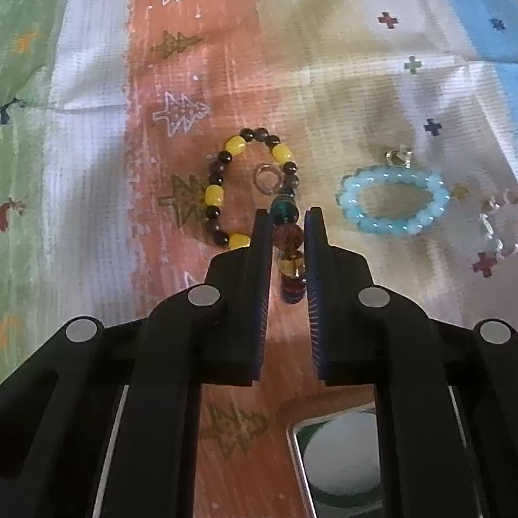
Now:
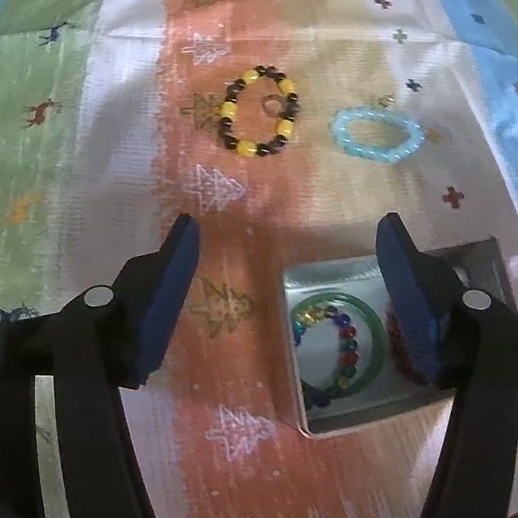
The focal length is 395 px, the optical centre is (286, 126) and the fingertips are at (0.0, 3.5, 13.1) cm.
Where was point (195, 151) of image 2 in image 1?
[180, 255]
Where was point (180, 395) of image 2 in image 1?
[201, 514]
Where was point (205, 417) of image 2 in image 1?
out of view
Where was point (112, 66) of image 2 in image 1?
[73, 150]
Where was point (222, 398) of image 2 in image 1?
[244, 512]
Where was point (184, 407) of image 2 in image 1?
out of view
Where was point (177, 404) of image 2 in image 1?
out of view
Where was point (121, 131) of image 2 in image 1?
[92, 235]
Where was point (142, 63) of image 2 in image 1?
[107, 142]
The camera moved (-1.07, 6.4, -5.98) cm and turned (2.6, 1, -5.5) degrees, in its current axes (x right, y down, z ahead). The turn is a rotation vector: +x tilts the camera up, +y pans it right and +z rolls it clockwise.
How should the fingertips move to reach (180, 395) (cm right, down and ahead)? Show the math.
Same point in image 1: (201, 514)
Lens distortion: too large to triangulate
Estimated depth ≈ 18.7 cm
Right of the camera ≈ -6.3 cm
Down from the camera ≈ 15.9 cm
From the fingertips = (right, down, depth) - fingertips = (-6.3, 15.9, 18.7) - (0.0, 3.5, 13.1) = (-6.3, 12.4, 5.6) cm
If I closed now, would that point be between the fingertips? no
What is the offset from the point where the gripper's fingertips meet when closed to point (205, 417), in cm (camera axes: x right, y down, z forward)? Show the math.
Same point in image 1: out of view, so can't triangulate
Estimated depth ≈ 18.2 cm
Right of the camera ≈ -4.8 cm
Down from the camera ≈ 17.1 cm
From the fingertips = (right, down, depth) - fingertips = (-4.8, 17.1, 18.2) - (0.0, 3.5, 13.1) = (-4.8, 13.6, 5.1) cm
If I closed now, would that point be between the fingertips? no
